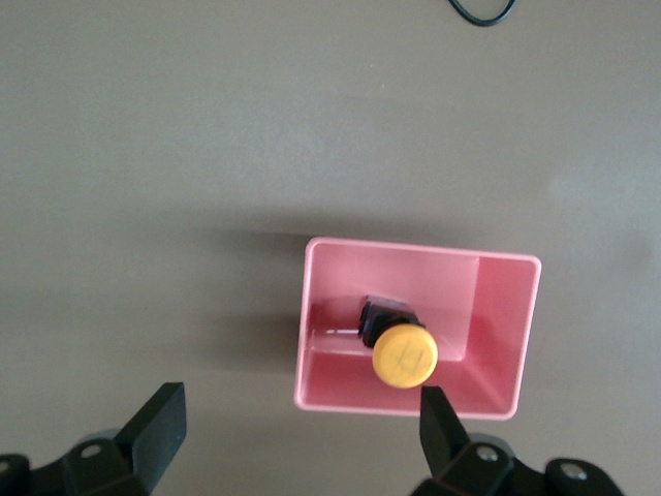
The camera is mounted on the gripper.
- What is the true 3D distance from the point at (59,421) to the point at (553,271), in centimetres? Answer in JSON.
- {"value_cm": 41.1}
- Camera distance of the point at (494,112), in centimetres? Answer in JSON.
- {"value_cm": 29.8}
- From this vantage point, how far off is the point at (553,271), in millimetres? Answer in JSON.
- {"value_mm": 320}
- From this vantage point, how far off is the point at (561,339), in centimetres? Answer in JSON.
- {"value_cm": 33.0}
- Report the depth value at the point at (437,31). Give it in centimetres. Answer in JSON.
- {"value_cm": 28.6}
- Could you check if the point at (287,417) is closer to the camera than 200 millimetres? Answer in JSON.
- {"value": false}
